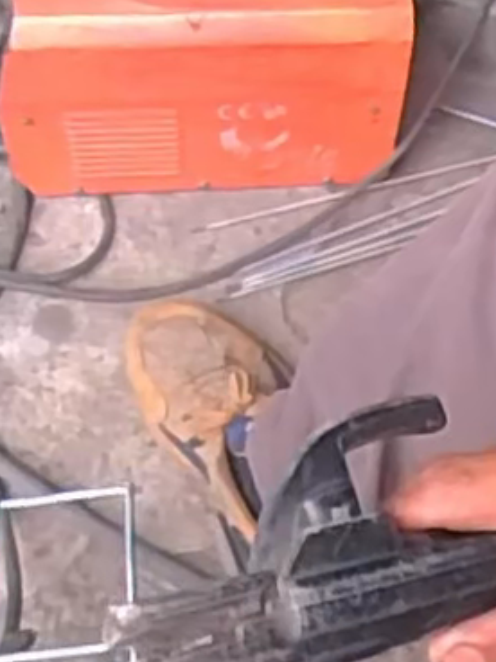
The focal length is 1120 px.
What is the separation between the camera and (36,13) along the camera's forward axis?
0.832 meters

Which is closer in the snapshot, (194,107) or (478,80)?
(194,107)

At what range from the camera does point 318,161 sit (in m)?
0.963

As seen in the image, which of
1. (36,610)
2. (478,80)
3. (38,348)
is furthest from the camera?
(478,80)

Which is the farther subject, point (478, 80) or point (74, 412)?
point (478, 80)

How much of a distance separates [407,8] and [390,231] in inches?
8.48

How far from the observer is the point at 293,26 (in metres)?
0.834

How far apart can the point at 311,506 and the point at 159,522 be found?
535 mm

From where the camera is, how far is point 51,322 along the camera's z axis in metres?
0.939

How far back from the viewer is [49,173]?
95.3cm

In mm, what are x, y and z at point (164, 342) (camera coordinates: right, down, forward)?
(-64, 8, 869)

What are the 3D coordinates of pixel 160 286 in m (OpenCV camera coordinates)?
(-0.073, -0.038, 0.951)

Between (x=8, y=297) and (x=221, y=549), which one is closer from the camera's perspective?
(x=221, y=549)

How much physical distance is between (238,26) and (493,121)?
308 millimetres

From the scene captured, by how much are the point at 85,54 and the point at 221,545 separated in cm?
37.7

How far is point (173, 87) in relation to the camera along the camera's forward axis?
87.2 cm

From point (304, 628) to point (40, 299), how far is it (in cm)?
66.5

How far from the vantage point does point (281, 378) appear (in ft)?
2.903

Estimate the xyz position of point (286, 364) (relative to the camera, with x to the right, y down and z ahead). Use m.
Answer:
(0.031, 0.025, 0.908)

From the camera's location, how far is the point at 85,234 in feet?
3.202

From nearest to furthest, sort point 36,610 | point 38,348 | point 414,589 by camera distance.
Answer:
point 414,589
point 36,610
point 38,348

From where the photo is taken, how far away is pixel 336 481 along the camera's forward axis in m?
0.342

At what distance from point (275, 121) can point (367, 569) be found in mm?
637
